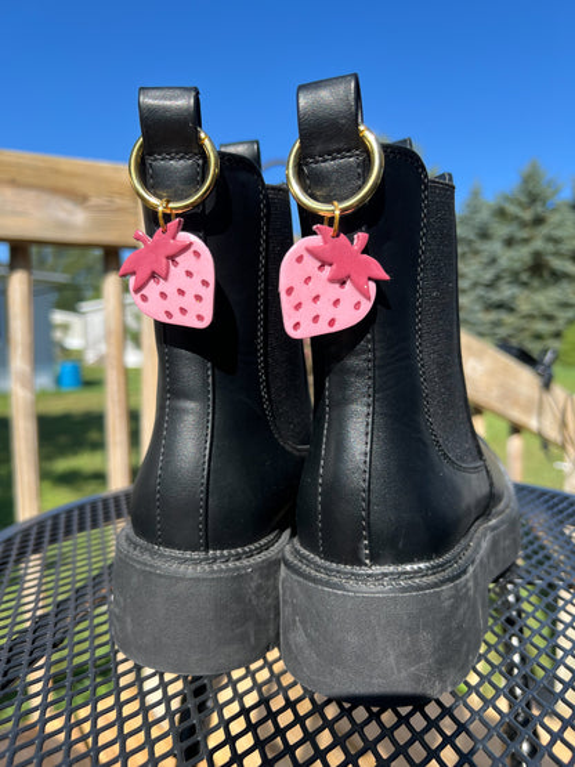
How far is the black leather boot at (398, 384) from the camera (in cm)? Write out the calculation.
Opposite edges: (355, 75), (332, 698)
True size: about 22.9 cm
Size in the image = sqrt((355 - 332)^2 + (698 - 75)^2) = 623 px
Focal length: about 500 px
Depth = focal length * true size / size in the image = 500 * 22.9 / 623 = 18.4 cm
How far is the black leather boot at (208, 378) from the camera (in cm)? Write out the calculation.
Opposite edges: (193, 87), (160, 669)
True size: about 22.9 cm
Size in the image = sqrt((193 - 160)^2 + (669 - 87)^2) = 583 px
Depth = focal length * true size / size in the image = 500 * 22.9 / 583 = 19.6 cm
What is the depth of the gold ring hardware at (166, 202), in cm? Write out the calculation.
Opposite edges: (128, 172), (219, 172)
True size: about 3.2 cm
Size in the image = 219 - 128 = 91 px
Depth = focal length * true size / size in the image = 500 * 3.2 / 91 = 17.6 cm
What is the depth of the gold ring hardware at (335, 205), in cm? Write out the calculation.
Opposite edges: (285, 169), (384, 169)
True size: about 3.3 cm
Size in the image = 384 - 285 = 99 px
Depth = focal length * true size / size in the image = 500 * 3.3 / 99 = 16.7 cm
